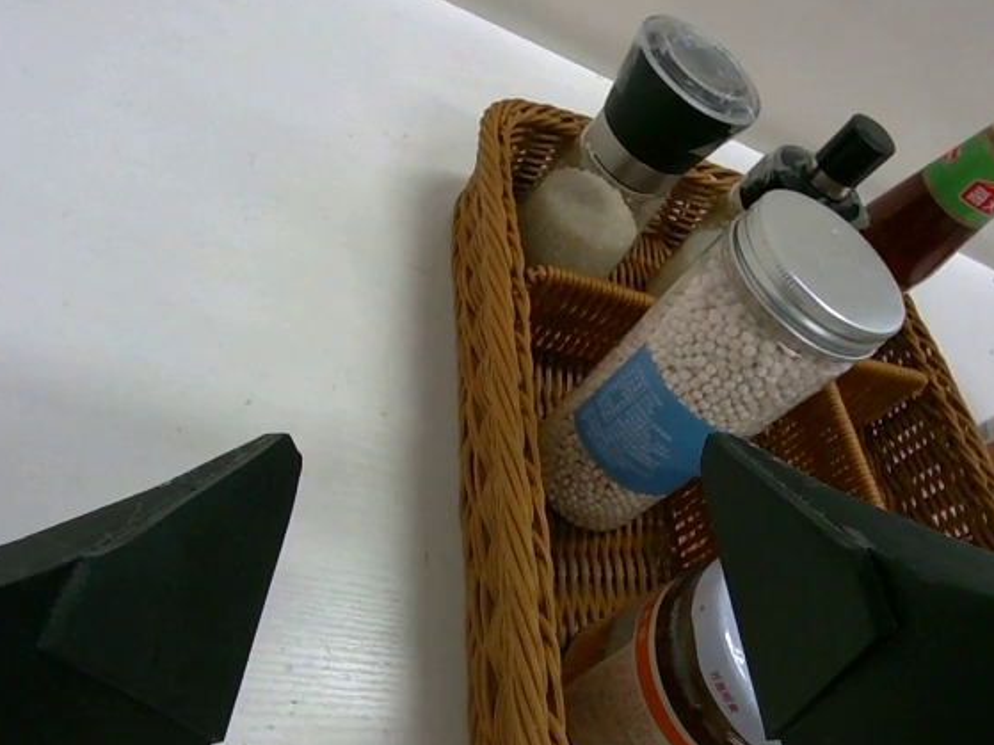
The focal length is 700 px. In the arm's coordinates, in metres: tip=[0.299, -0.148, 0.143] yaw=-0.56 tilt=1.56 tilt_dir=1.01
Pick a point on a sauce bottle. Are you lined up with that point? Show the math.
Sauce bottle: at (932, 212)
Spot straight below the gripper: (335, 627)
Gap right in the image ≈ 0.232 m
Gap up in the image ≈ 0.200 m
Image right, in the arm's axes = (cos(yaw), sin(yaw)) = (cos(-0.56), sin(-0.56)) = (0.847, -0.531)
Image up, in the arm's axes = (-sin(yaw), cos(yaw)) = (0.531, 0.847)
Move = gap right × image right + gap up × image up = 0.232 × (0.847, -0.531) + 0.200 × (0.531, 0.847) = (0.303, 0.046) m
Goal = tip + move = (0.299, -0.148) + (0.303, 0.046) = (0.602, -0.102) m
Length of the move = √(0.303² + 0.046²) = 0.306 m
Lined up (within 0.02 m)? 0.306 ≥ 0.02, so no
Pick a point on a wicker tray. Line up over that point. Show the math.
Wicker tray: at (889, 434)
Spot straight below the gripper: (335, 627)
Gap right in the image ≈ 0.304 m
Gap up in the image ≈ 0.151 m
Image right, in the arm's axes = (cos(yaw), sin(yaw)) = (cos(-0.56), sin(-0.56)) = (0.847, -0.531)
Image up, in the arm's axes = (-sin(yaw), cos(yaw)) = (0.531, 0.847)
Move = gap right × image right + gap up × image up = 0.304 × (0.847, -0.531) + 0.151 × (0.531, 0.847) = (0.338, -0.034) m
Goal = tip + move = (0.299, -0.148) + (0.338, -0.034) = (0.637, -0.182) m
Length of the move = √(0.338² + (-0.034)²) = 0.340 m
Already lined up (within 0.02 m)? 0.340 ≥ 0.02, so no
